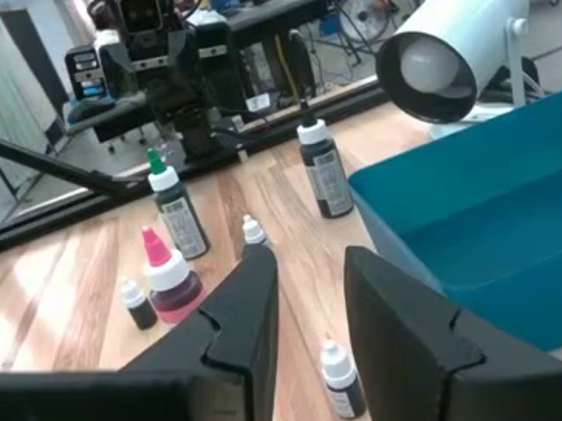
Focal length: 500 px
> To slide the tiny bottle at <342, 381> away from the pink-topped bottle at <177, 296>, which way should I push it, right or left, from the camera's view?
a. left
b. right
b
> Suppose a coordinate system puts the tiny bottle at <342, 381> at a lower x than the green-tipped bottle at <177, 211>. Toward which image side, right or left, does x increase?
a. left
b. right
a
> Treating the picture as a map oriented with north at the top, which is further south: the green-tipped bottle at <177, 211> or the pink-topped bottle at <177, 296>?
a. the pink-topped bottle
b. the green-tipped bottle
a
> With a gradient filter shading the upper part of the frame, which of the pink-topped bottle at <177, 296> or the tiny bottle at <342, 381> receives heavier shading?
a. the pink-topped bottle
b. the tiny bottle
a
